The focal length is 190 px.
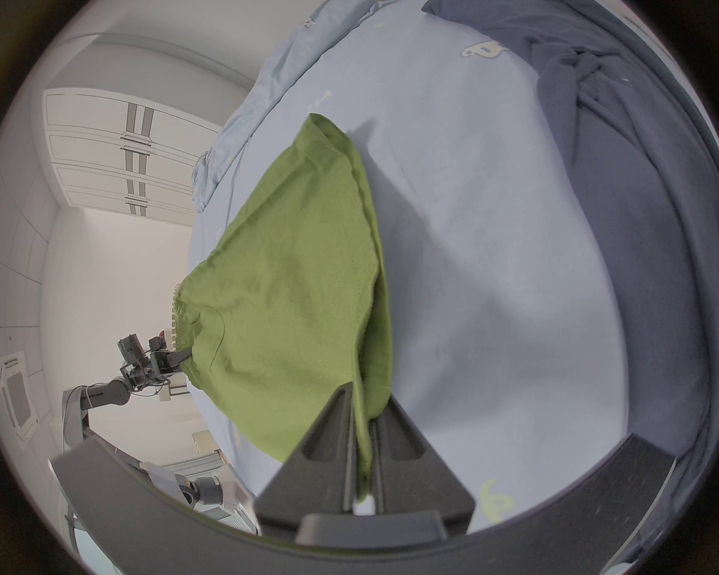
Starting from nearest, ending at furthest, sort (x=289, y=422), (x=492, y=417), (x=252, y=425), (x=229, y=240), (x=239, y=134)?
(x=492, y=417)
(x=289, y=422)
(x=252, y=425)
(x=229, y=240)
(x=239, y=134)

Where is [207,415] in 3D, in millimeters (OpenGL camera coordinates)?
(-511, -433, -474)

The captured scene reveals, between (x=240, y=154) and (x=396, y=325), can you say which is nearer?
(x=396, y=325)

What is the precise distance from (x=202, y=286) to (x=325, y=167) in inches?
11.43

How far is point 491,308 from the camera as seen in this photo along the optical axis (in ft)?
0.285

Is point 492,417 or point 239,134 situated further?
point 239,134

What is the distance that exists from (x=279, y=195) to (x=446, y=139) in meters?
0.157

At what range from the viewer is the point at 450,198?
103 millimetres

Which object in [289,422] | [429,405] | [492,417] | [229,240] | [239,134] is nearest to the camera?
[492,417]

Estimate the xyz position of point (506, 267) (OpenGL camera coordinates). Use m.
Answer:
(0.075, 0.010, -0.084)

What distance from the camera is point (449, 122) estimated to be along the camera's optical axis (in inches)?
4.08

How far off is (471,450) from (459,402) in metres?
0.033

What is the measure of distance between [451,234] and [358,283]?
6.3 centimetres

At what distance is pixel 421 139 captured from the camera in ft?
0.383

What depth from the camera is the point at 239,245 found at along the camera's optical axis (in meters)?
0.221

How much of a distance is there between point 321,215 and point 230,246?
167 mm

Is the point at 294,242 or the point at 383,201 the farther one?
the point at 294,242

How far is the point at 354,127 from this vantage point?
0.161 meters

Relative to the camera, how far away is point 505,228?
84 mm

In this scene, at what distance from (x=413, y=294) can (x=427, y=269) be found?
0.017 meters

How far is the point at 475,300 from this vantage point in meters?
0.092

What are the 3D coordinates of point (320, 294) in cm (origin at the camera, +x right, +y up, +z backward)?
(-2.8, -0.5, -14.2)

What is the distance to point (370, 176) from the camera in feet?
0.459
